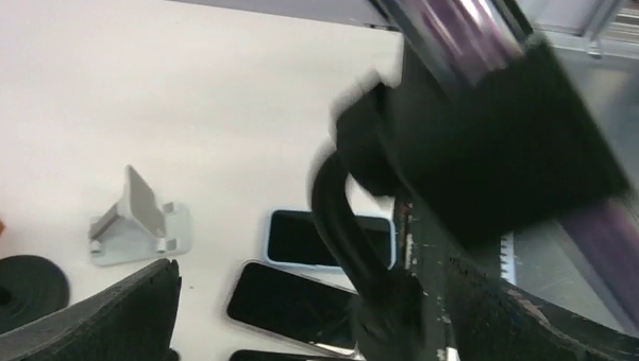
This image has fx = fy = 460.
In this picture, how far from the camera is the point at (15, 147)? 60.3 centimeters
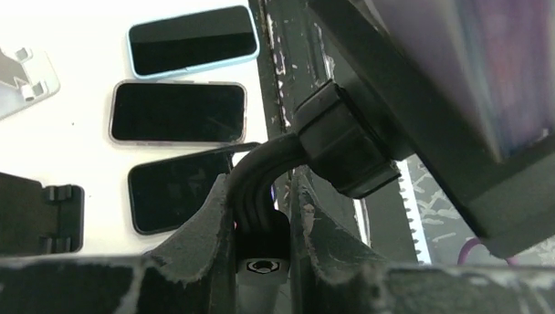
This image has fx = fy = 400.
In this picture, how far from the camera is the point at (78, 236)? 40.2 centimeters
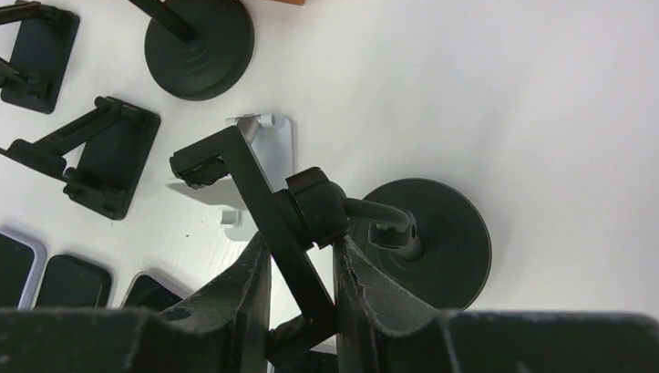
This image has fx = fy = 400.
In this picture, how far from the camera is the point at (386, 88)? 34.3 centimeters
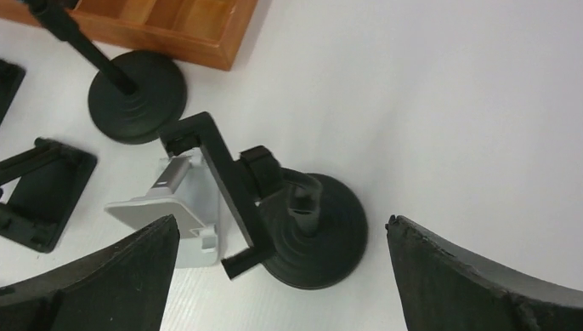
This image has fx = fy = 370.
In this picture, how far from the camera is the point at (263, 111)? 40.1 centimeters
